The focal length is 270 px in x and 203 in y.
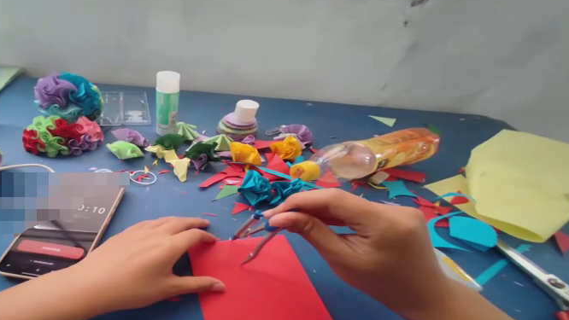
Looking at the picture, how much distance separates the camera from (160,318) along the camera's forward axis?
0.172 m

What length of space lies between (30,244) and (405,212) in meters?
0.287

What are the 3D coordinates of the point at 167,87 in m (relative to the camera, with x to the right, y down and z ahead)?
(-0.142, -0.122, 0.342)

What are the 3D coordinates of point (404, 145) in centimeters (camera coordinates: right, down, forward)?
(13.4, -1.7, 42.0)

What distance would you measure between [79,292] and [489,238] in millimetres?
412

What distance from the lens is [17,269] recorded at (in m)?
0.148

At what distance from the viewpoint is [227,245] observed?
25.7cm

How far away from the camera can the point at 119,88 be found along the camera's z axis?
47.4cm

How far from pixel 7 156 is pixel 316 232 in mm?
378

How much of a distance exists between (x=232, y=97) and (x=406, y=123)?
12.96 inches

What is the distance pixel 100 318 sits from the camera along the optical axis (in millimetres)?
154

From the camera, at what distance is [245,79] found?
0.583 m

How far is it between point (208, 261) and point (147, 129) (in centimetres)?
29.3

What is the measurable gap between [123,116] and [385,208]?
15.75 inches

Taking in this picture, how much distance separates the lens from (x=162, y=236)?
0.625ft

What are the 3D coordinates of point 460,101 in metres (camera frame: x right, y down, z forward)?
(0.304, -0.130, 0.717)

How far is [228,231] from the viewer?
27.6 cm

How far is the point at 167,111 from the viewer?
35.8cm
